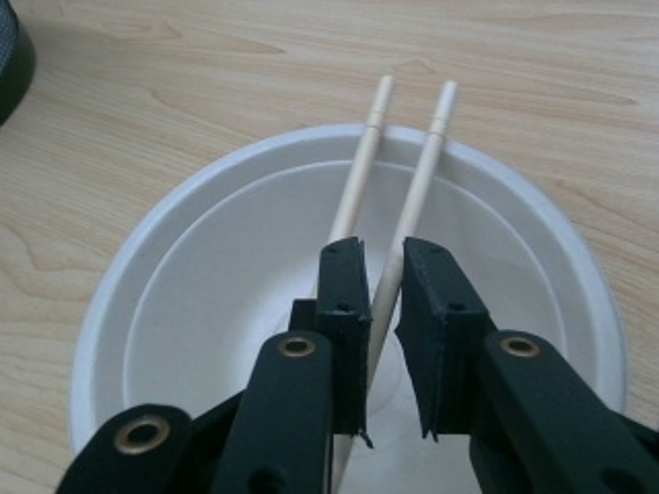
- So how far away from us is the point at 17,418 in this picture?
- 16 cm
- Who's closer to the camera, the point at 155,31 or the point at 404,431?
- the point at 404,431
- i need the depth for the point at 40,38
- 30 cm
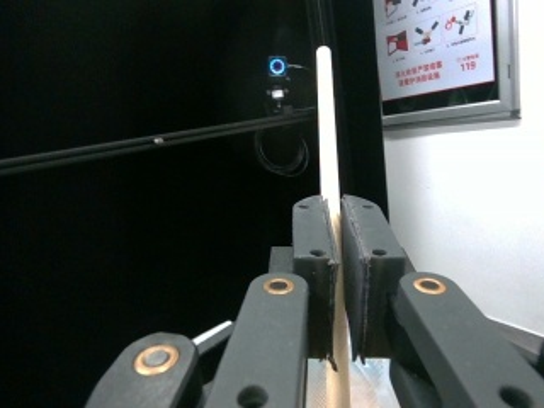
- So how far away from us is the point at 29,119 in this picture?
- 102 cm
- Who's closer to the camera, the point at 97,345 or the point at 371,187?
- the point at 97,345
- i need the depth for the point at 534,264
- 126 cm
